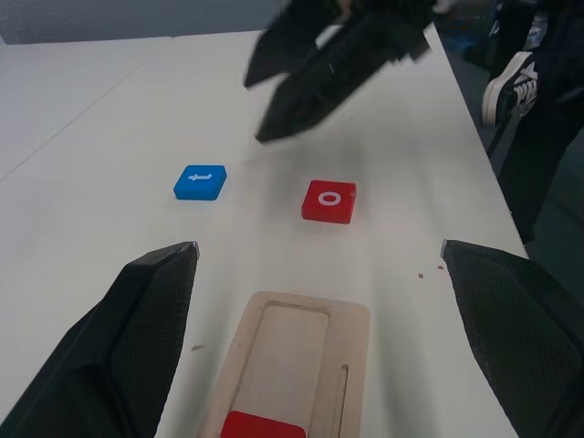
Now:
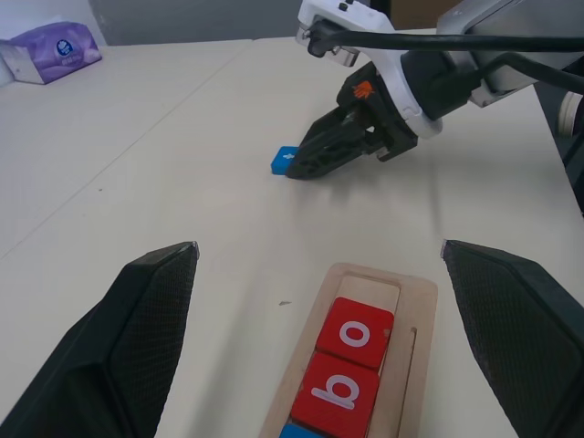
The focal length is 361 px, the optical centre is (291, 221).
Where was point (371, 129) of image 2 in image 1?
moved
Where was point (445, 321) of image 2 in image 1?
[380, 352]
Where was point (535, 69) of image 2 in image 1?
moved
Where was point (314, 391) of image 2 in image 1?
out of view
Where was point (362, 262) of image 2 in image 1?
[287, 287]
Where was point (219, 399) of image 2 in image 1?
out of view
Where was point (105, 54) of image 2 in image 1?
out of view
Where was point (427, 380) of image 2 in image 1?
[362, 429]
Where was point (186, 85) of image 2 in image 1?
[95, 88]
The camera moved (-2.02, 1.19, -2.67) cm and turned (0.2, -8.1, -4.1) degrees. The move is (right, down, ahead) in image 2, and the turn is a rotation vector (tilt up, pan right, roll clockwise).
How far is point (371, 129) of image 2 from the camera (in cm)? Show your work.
In image 1: it moved, so can't triangulate
Estimated depth ~ 24.0 cm
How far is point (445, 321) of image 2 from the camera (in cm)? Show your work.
In image 1: (380, 352)
Lens distortion: small
With the camera's turn undone = (380, 352) rotated by (-0.2, 8.1, 4.1) degrees = (426, 368)
Disparity in y = 368 - 321 = 47 px
Pixels from centre = 368 - 221 = 147 px
Depth = (focal length * move down - pixels from centre * move ahead) / disparity = (361 * 1.19 - 147 * (-2.67)) / 47 = (429.59 - (-392.49)) / 47 = 822.08 / 47 = 17.5 cm
